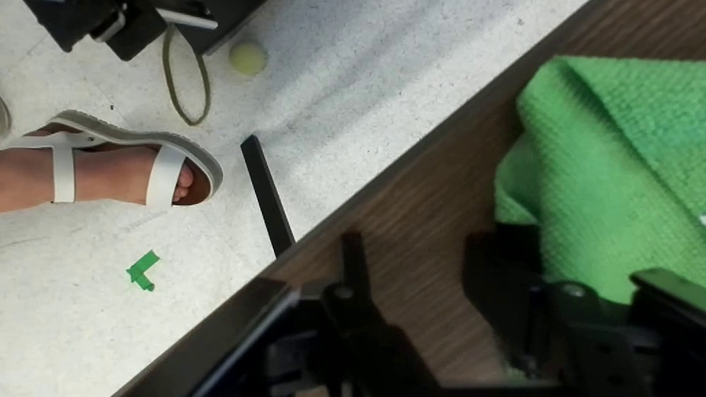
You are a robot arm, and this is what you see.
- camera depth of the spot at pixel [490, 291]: 156 mm
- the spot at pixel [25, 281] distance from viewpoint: 1025 mm
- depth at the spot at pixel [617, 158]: 150 mm
